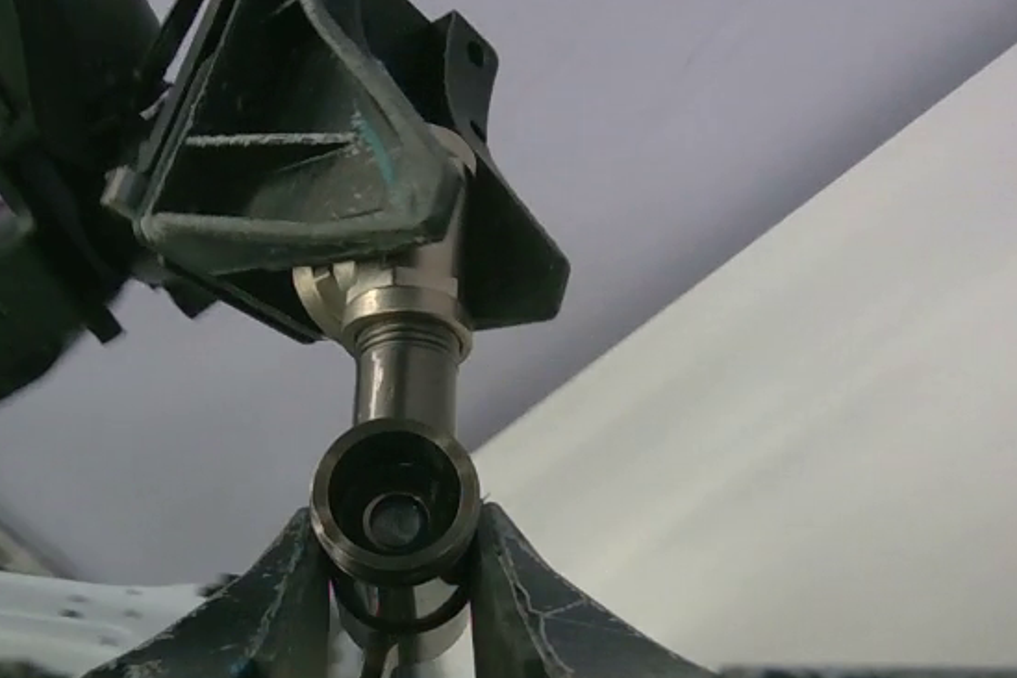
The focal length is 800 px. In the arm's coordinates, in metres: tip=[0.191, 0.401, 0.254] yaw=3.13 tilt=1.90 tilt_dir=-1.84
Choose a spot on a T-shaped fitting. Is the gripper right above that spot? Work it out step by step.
T-shaped fitting: pixel (395, 501)
Where the gripper would land: below the image
Offset right in the image ≈ 0.005 m
Offset up in the image ≈ -0.011 m (as if seen from straight overhead; perspective puts the point's pixel above the landing spot)
Image right, in the arm's axes = (cos(yaw), sin(yaw)) = (cos(3.13), sin(3.13)) = (-1.000, 0.012)
Image up, in the arm's axes = (-sin(yaw), cos(yaw)) = (-0.012, -1.000)
Move = offset right · image right + offset up · image up = 0.005 · (-1.000, 0.012) + (-0.011) · (-0.012, -1.000) = (-0.005, 0.011) m
New position = tip + move = (0.191, 0.401) + (-0.005, 0.011) = (0.186, 0.412) m
Length of the move = √((-0.005)² + 0.011²) = 0.012 m
Lined up (within 0.02 m)? 0.012 < 0.02, so yes
